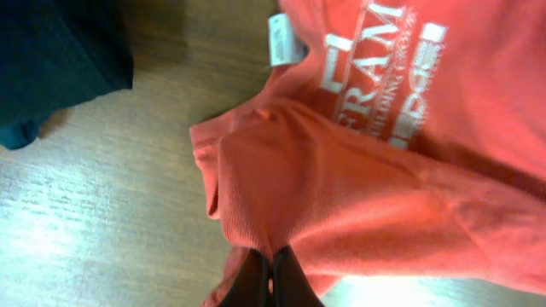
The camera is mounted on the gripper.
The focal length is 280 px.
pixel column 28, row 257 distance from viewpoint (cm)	24
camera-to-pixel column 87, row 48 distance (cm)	15
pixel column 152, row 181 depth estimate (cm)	22
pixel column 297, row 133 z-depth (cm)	19
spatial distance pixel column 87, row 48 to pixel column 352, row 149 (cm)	17
